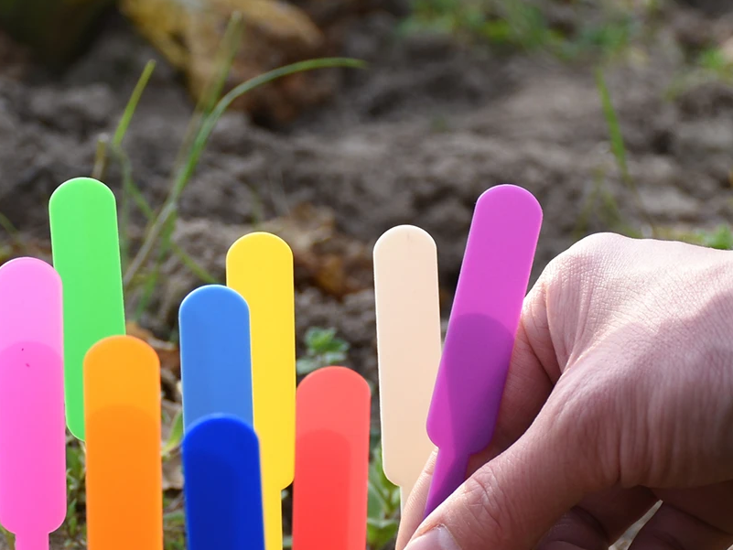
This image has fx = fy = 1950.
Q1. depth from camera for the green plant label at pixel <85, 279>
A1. 0.489 m

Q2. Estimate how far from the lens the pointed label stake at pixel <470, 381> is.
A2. 0.486 m

